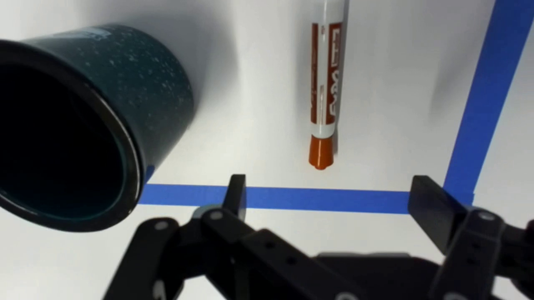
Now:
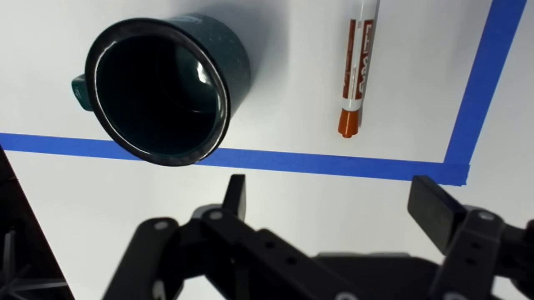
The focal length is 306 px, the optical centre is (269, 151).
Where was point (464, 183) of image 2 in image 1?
hidden
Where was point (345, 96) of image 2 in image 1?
[314, 121]
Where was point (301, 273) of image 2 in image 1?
on the gripper
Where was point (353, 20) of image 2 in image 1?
[314, 24]
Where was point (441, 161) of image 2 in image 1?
hidden
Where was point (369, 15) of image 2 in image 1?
[335, 16]
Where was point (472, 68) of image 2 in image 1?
[474, 80]
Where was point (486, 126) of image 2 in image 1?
[493, 151]
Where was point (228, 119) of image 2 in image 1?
[142, 173]
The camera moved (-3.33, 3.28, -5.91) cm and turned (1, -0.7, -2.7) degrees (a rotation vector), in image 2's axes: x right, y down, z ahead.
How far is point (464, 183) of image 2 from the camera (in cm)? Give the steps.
Match in image 1: hidden, so can't triangulate
Depth ≈ 30.1 cm
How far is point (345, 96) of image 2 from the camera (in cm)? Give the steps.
Match in image 1: (314, 121)
Lens distortion: small
Corrected for the turn = (314, 121) rotated by (-1, 0.7, 2.7) degrees = (319, 129)
Parallax in y = 129 - 96 = 33 px
Pixels from centre = 129 - 151 = -22 px
Depth = (focal length * move down - pixels from centre * move ahead) / parallax = (306 * 3.28 - (-22) * (-5.91)) / 33 = (1003.68 - 130.02) / 33 = 873.66 / 33 = 26.5 cm
